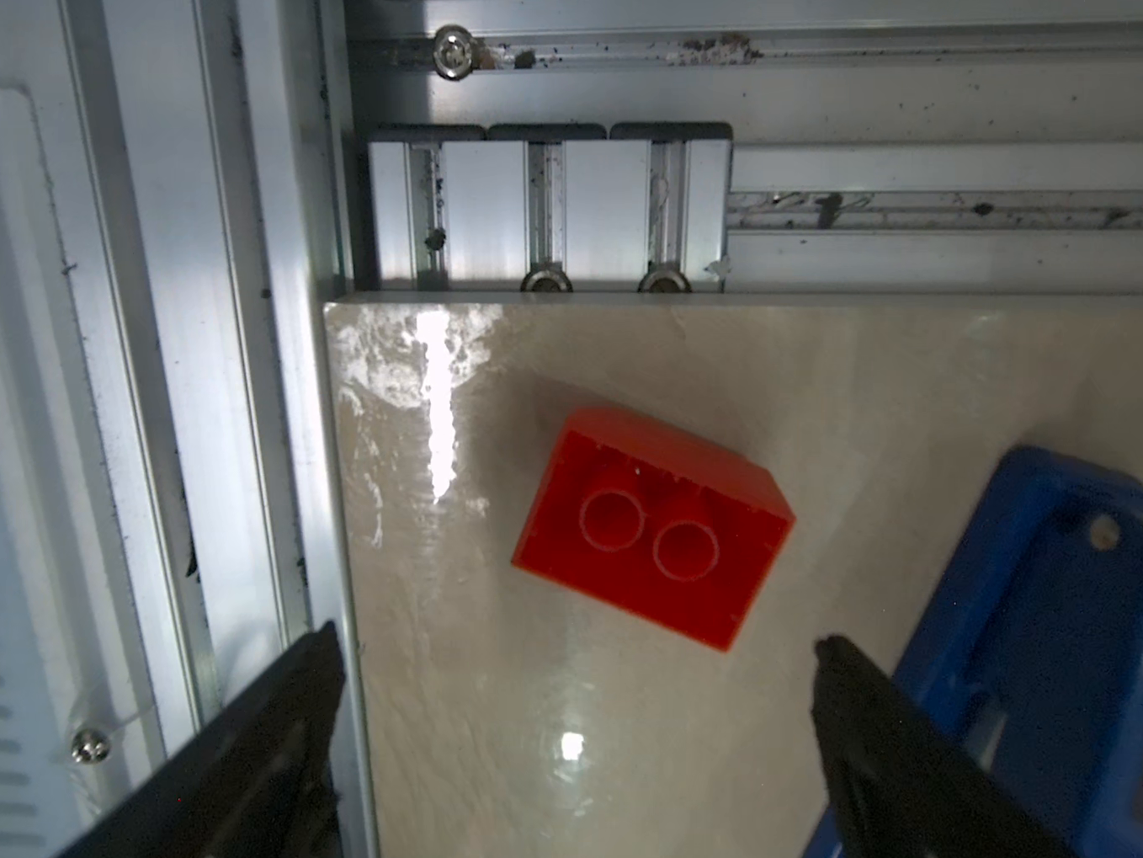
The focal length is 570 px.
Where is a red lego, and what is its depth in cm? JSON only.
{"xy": [658, 523], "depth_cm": 11.3}
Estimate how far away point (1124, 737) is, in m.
0.094
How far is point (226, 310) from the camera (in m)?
0.131
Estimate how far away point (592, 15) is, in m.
0.157
